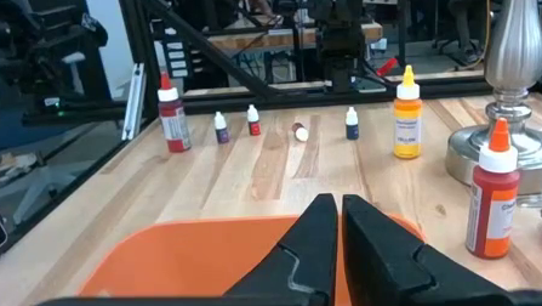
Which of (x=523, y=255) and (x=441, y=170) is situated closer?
(x=523, y=255)

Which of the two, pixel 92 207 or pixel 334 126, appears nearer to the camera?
pixel 92 207

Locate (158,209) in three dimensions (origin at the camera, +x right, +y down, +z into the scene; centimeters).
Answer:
(-12.9, 6.5, 47.1)

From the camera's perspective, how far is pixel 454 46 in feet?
11.935

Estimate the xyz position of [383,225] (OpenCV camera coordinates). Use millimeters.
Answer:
(25, 16, 85)

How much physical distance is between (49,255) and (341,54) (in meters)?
0.538

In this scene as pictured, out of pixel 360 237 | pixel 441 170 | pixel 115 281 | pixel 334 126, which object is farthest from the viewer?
pixel 334 126

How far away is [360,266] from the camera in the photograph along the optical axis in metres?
0.085

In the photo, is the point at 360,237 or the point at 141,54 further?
the point at 141,54

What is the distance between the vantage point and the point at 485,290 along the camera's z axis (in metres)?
0.058

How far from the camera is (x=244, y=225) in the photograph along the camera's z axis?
27.7 cm

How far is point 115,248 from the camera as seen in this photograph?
0.265m

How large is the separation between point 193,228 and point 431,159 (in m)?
0.342

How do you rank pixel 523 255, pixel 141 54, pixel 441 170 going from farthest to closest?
pixel 141 54 → pixel 441 170 → pixel 523 255

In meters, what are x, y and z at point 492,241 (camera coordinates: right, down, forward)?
(0.184, 0.073, 0.311)

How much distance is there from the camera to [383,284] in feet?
0.232

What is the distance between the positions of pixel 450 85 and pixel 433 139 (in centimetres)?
23.4

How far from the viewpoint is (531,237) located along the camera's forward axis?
1.103 feet

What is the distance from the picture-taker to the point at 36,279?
1.248 feet

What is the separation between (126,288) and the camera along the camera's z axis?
26.7 centimetres

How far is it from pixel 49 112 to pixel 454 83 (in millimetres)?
814

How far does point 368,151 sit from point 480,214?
0.244 m

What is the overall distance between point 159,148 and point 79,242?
241mm
